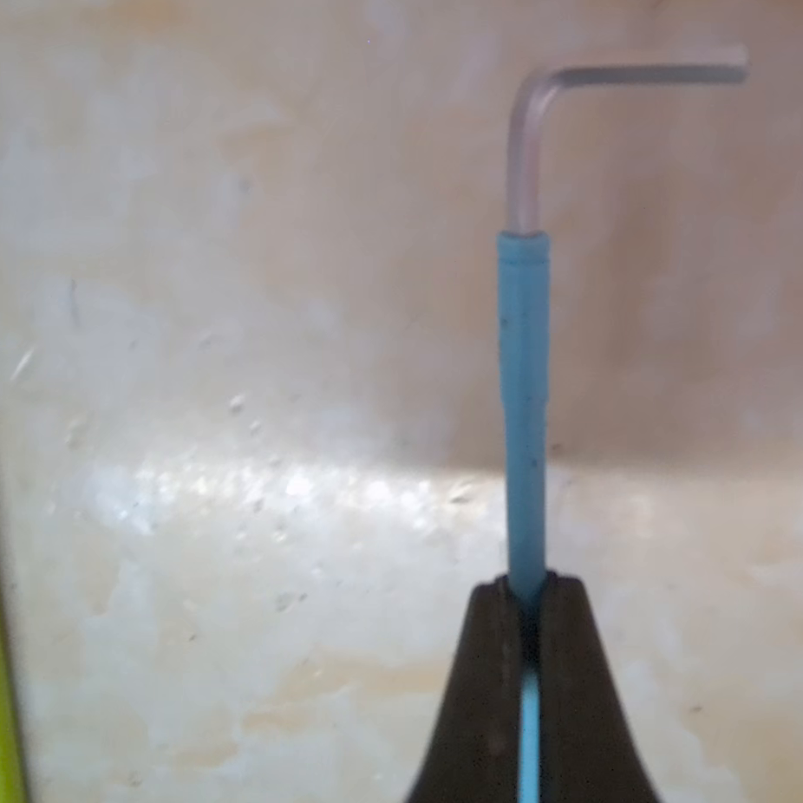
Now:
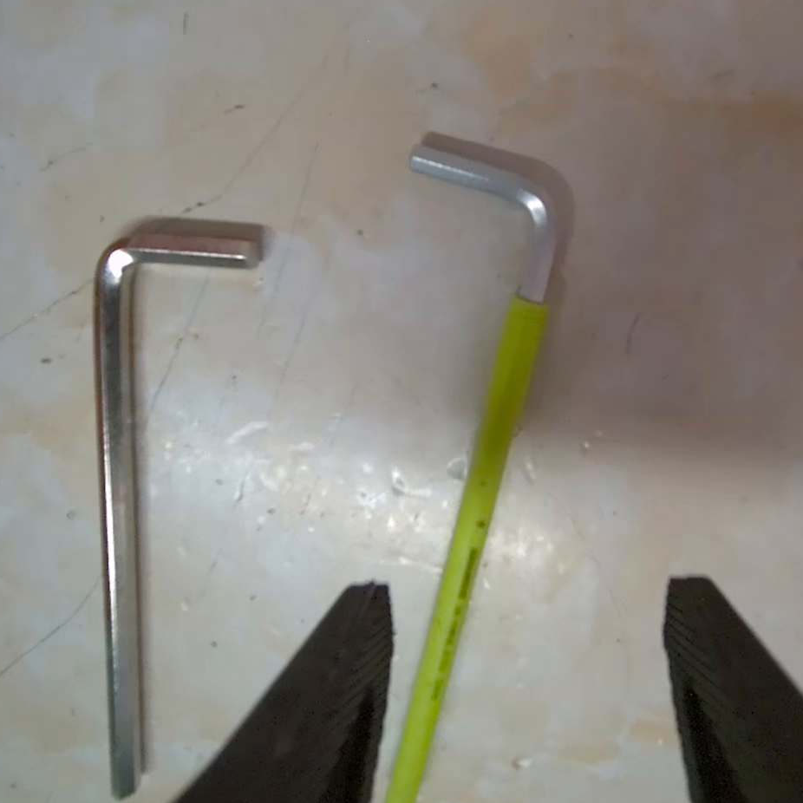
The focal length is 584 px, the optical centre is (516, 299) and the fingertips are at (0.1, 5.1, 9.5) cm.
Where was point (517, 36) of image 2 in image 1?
out of view
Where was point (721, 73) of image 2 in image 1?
out of view
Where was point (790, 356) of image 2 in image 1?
[268, 294]
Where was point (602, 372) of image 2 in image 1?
[56, 353]
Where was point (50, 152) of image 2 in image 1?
out of view
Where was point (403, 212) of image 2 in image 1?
out of view
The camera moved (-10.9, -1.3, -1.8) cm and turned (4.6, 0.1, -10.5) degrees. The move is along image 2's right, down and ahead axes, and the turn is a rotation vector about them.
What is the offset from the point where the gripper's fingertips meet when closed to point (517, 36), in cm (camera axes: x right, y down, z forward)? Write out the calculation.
Same point in image 1: out of view, so can't triangulate
Depth by eye ≈ 11.7 cm
Right of the camera ≈ 0.0 cm
Down from the camera ≈ -4.9 cm
From the fingertips = (right, down, depth) − fingertips = (0.0, -4.9, 11.7) − (0.1, 5.1, 9.5) = (-0.1, -10.0, 2.2) cm
Would the fingertips close on that exact spot? no
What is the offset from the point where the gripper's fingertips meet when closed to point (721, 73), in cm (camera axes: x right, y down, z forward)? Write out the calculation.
Same point in image 1: out of view, so can't triangulate
Depth by eye ≈ 11.9 cm
Right of the camera ≈ 4.2 cm
Down from the camera ≈ -4.3 cm
From the fingertips = (right, down, depth) − fingertips = (4.2, -4.3, 11.9) − (0.1, 5.1, 9.5) = (4.1, -9.4, 2.4) cm
Would the fingertips close on that exact spot? no
